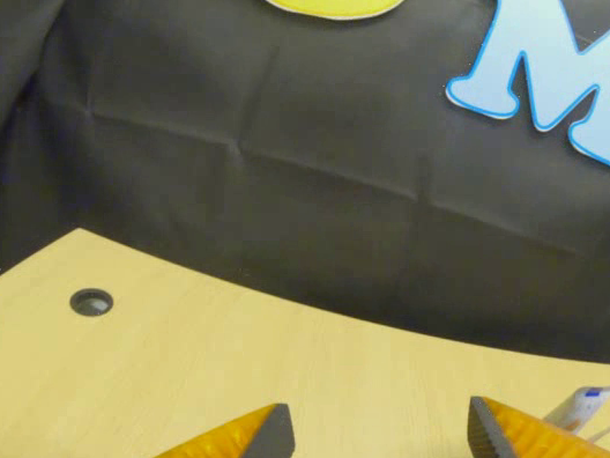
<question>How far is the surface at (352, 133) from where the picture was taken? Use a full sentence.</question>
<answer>The surface at (352, 133) is at a depth of 0.597 m.</answer>
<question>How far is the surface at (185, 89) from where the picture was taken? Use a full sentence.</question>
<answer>The depth of the surface at (185, 89) is 0.615 m.</answer>
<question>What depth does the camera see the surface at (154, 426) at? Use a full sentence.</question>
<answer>The camera sees the surface at (154, 426) at a depth of 0.294 m.</answer>
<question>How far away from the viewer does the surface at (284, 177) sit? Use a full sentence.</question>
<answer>Relative to the camera, the surface at (284, 177) sits at a depth of 0.642 m.</answer>
